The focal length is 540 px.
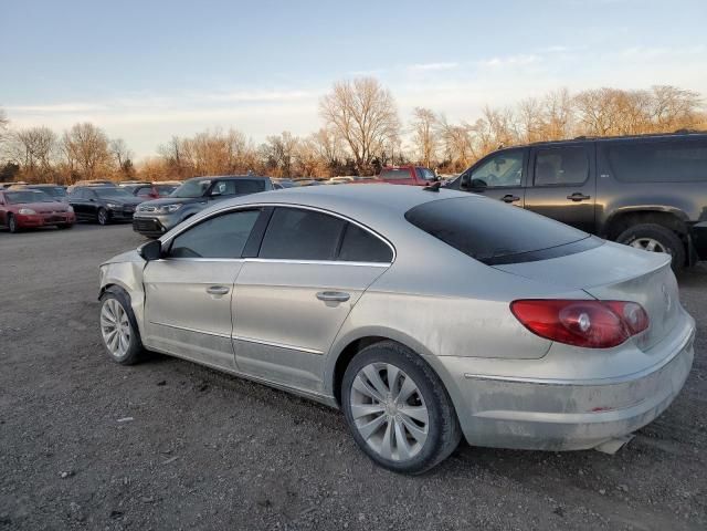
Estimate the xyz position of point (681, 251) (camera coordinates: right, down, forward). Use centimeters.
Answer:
(400, -17, 661)

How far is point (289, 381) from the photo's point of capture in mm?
3373

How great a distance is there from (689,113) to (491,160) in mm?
64178

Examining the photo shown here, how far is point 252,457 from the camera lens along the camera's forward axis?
10.3 ft

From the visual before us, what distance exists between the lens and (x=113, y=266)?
482 centimetres

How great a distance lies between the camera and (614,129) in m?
58.1

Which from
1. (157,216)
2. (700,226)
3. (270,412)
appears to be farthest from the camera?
(157,216)

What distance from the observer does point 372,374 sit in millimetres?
2912

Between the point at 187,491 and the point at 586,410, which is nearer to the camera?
the point at 586,410

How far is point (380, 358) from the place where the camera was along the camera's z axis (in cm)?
285

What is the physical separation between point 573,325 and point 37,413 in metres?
3.60

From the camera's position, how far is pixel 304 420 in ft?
11.7

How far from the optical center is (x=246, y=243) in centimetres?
372

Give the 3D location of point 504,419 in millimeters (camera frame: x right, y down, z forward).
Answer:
(703, 719, 2523)

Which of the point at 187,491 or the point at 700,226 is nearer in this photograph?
the point at 187,491

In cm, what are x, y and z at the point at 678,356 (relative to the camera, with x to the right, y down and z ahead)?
(164, 46, 273)

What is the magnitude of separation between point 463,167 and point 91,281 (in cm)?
6118

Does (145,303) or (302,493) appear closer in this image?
(302,493)

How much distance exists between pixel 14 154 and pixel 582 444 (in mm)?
87049

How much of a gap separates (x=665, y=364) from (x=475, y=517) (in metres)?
1.16

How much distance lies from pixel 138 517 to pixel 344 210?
1955 millimetres

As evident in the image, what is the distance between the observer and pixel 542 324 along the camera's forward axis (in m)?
2.41

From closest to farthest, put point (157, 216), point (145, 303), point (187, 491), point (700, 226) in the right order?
point (187, 491), point (145, 303), point (700, 226), point (157, 216)
